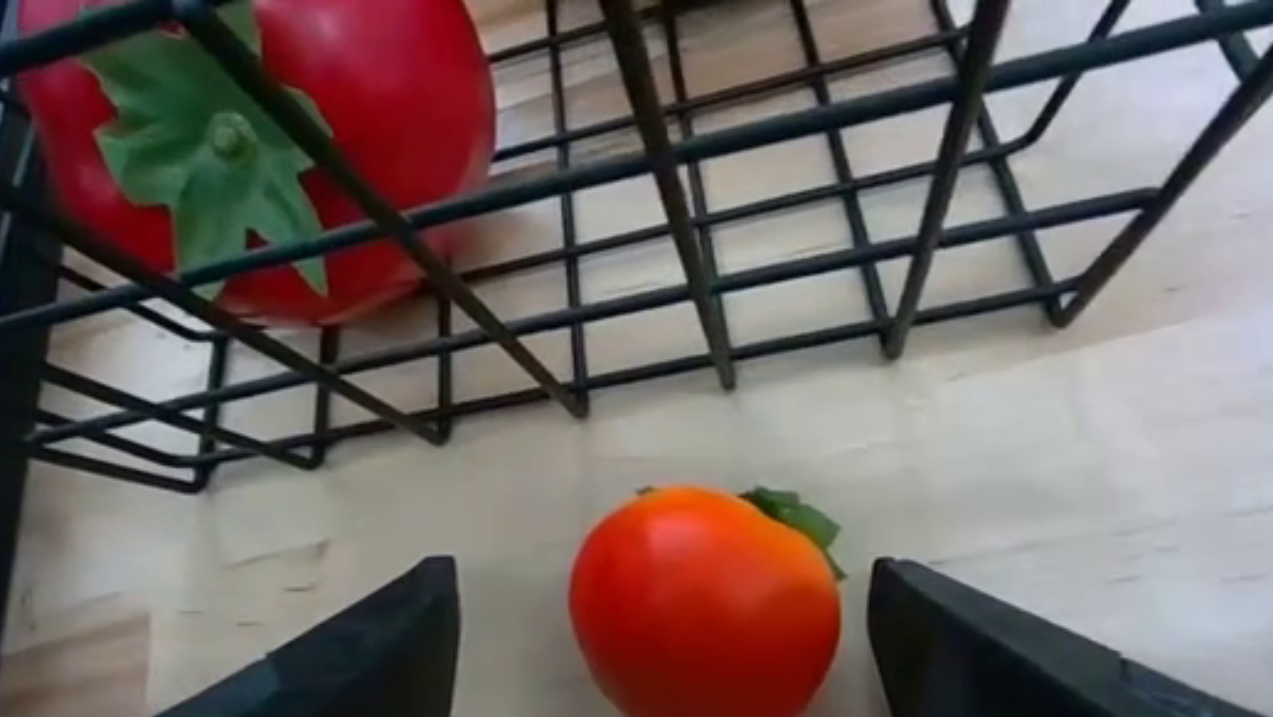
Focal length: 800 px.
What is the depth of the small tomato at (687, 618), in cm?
9.7
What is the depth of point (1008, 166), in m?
0.134
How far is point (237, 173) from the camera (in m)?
0.112
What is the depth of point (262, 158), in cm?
11.1
